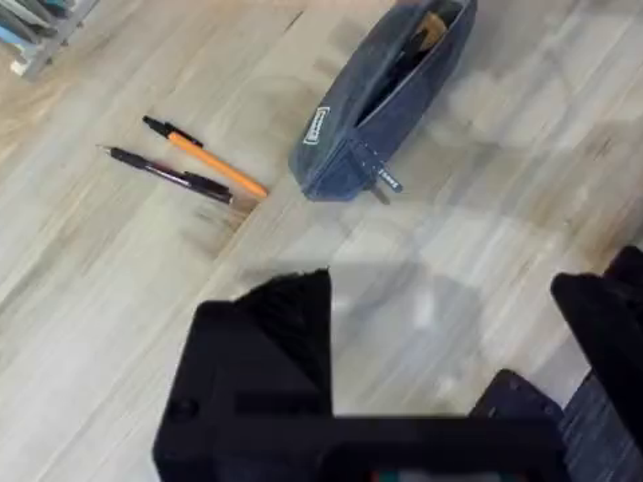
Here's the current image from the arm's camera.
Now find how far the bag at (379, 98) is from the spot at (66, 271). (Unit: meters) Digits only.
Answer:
0.340
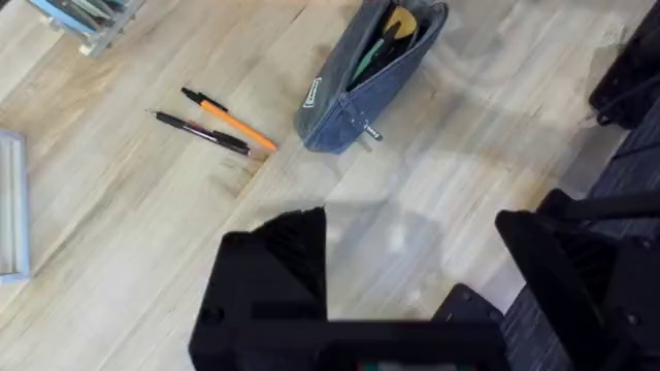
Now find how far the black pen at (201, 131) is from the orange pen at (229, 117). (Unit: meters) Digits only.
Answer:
0.040
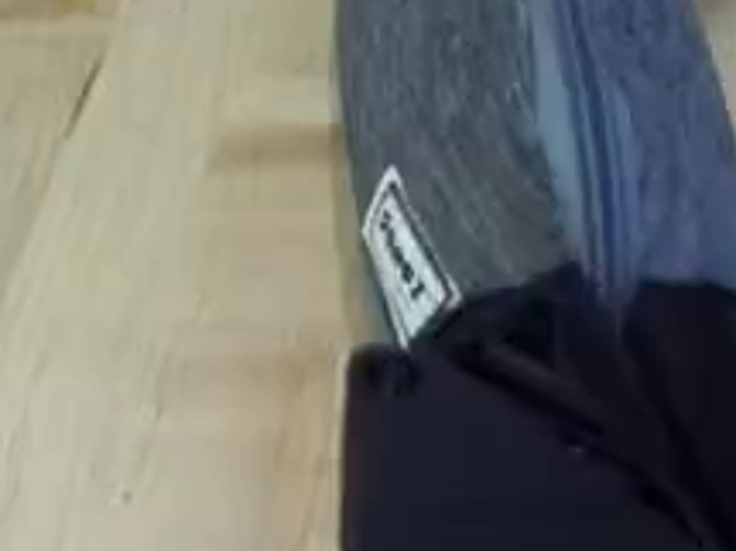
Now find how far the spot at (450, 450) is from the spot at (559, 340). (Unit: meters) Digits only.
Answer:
0.030
